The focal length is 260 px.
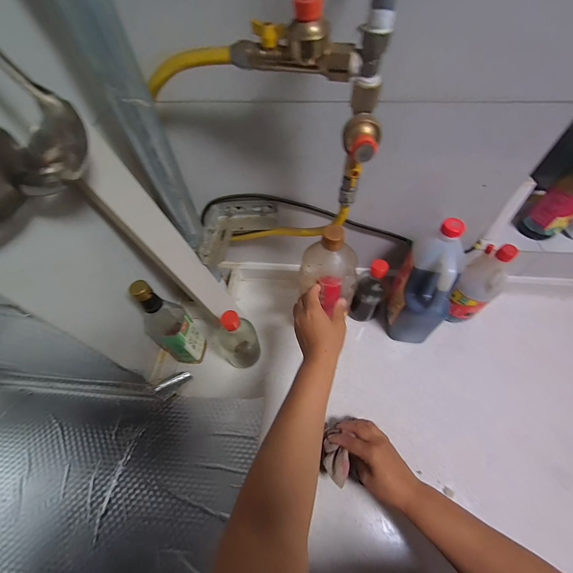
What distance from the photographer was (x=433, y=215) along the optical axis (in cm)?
58.9

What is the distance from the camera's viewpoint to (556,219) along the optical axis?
0.542 m

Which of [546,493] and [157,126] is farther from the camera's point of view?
[546,493]

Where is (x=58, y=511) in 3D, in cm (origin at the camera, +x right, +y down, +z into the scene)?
(-40.0, 39.6, 46.5)

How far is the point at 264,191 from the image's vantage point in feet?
1.792

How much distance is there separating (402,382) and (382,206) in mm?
406

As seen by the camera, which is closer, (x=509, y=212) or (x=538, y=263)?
(x=509, y=212)

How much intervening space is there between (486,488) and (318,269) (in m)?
0.485

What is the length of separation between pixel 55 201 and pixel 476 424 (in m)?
0.776

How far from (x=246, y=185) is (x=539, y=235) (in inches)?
25.63

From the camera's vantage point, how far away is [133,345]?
0.472 meters

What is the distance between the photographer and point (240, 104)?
0.399 m

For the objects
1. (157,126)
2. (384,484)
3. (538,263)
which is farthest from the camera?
(538,263)

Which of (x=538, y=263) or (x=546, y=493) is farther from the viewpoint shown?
(x=538, y=263)

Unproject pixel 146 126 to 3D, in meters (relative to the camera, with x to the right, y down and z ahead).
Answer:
(-0.177, -0.201, 0.333)

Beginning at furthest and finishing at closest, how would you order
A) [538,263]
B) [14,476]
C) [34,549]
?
1. [538,263]
2. [14,476]
3. [34,549]

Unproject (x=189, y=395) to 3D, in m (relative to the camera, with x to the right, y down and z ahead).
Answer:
(-0.207, 0.231, 0.563)

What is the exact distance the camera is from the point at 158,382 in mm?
534

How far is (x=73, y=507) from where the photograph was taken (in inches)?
18.34

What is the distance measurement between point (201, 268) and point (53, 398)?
0.447m

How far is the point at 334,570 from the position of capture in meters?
0.414

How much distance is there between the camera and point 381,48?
0.255 meters

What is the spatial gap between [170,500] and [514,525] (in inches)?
22.80
